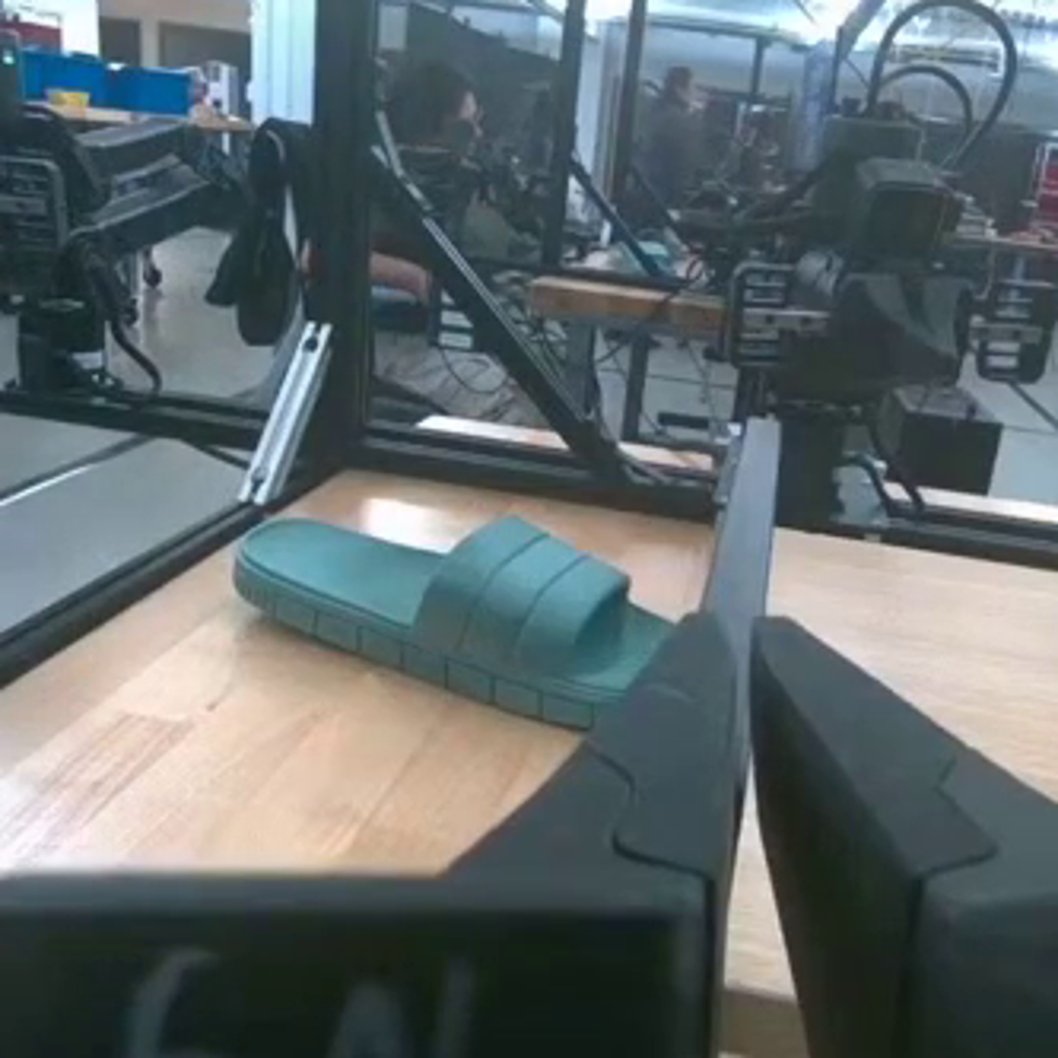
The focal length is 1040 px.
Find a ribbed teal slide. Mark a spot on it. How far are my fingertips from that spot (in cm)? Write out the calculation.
Where the fingertips would meet: pixel (745, 686), depth ≈ 10.9 cm
Ribbed teal slide: pixel (506, 621), depth ≈ 47.3 cm
Ahead = object depth - fingertip depth = 47.3 - 10.9 = 36.4 cm
Right of the fingertips ≈ -7.4 cm
Down from the fingertips ≈ 3.2 cm
Total distance = √(ahead² + right² + down²) = √(36.4² + (-7.4)² + 3.2²) = 37.3 cm
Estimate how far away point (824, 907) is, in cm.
7.8
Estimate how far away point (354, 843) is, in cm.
38.4
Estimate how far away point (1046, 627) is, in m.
0.27
